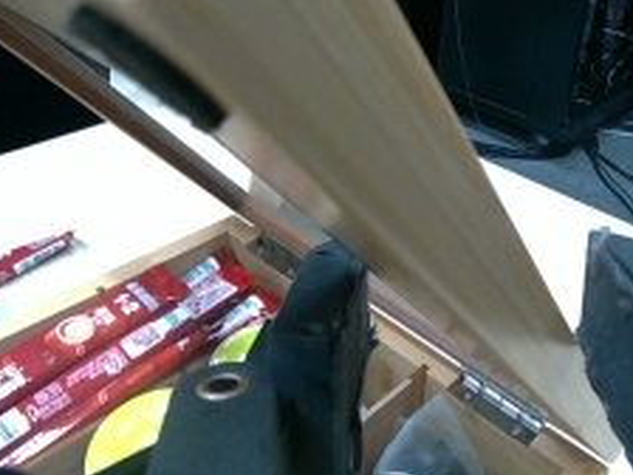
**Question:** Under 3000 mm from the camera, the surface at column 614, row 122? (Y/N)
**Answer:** Y.

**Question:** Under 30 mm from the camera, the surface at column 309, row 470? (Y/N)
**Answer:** N.

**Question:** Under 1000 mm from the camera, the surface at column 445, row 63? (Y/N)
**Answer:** N.

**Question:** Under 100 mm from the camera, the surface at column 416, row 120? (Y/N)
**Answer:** Y.

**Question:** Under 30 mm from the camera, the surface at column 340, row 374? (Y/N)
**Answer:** N.

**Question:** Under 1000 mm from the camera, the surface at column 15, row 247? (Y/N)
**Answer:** Y.

